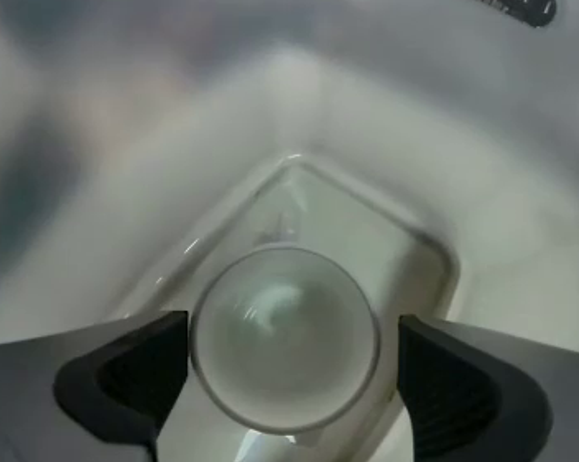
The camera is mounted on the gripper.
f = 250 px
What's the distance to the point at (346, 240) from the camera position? roughly 9.3 in
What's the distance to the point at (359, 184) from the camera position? roughly 9.7 in
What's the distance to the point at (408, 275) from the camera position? roughly 8.7 in
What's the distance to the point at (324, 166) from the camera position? roughly 10.0 in
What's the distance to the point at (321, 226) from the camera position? roughly 9.4 in
